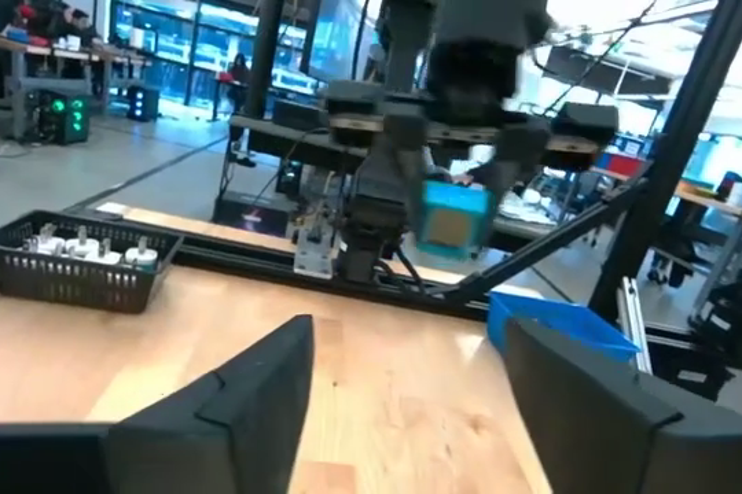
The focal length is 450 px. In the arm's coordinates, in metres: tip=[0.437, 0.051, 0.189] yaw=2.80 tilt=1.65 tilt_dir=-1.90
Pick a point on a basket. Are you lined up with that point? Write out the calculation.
Basket: pixel (77, 264)
Where the gripper would land if lowered straight down: below the image
Gap right in the image: about -0.249 m
Gap up in the image: about 0.277 m
Image right, in the arm's axes = (cos(yaw), sin(yaw)) = (cos(2.80), sin(2.80)) = (-0.942, 0.335)
Image up, in the arm's axes = (-sin(yaw), cos(yaw)) = (-0.335, -0.942)
Move = gap right * image right + gap up * image up = -0.249 * (-0.942, 0.335) + 0.277 * (-0.335, -0.942) = (0.142, -0.344) m
Target = tip + move = (0.437, 0.051) + (0.142, -0.344) = (0.579, -0.293) m
Distance to move = sqrt(0.142^2 + (-0.344)^2) = 0.372 m
Lined up (within 0.02 m)? 0.372 >= 0.02, so no
